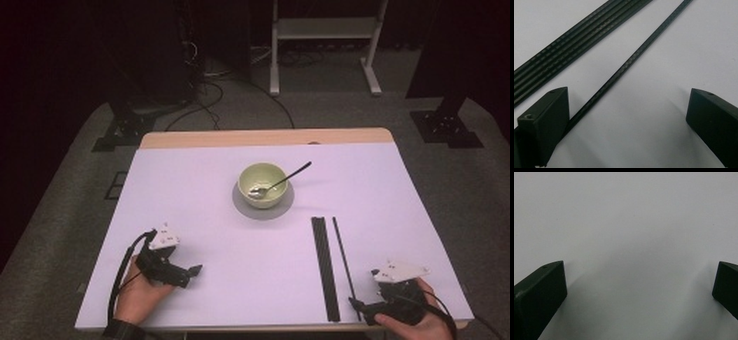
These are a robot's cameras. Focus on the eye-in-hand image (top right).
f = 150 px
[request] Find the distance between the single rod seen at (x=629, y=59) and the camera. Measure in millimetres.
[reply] 125
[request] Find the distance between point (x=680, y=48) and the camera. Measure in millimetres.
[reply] 134
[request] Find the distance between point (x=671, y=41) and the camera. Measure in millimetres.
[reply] 136
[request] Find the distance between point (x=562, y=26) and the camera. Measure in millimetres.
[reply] 133
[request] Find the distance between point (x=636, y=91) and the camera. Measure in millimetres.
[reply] 115
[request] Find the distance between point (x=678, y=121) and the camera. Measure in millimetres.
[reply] 109
